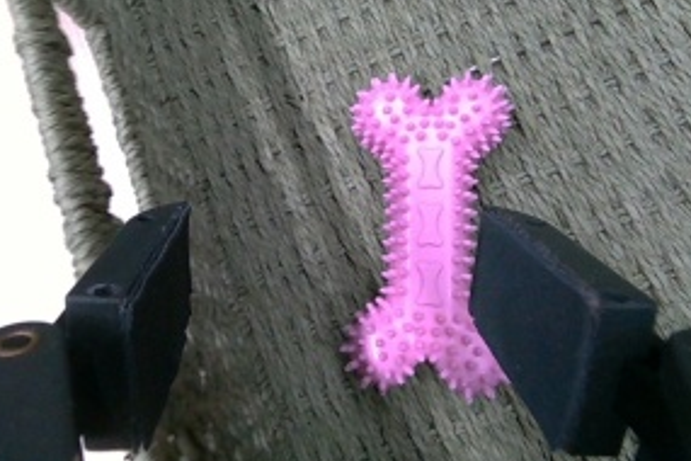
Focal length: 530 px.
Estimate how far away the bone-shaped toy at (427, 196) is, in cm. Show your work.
Actual size ≈ 9.1 cm
Endpoints: (424, 359), (429, 99)
Size in pixels = √((429 - 424)² + (359 - 99)²) = 260 px
Depth = focal length × actual size / size in pixels = 530 × 9.1 / 260 = 18.6 cm
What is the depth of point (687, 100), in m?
0.200
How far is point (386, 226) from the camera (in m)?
0.193
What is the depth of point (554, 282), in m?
0.076
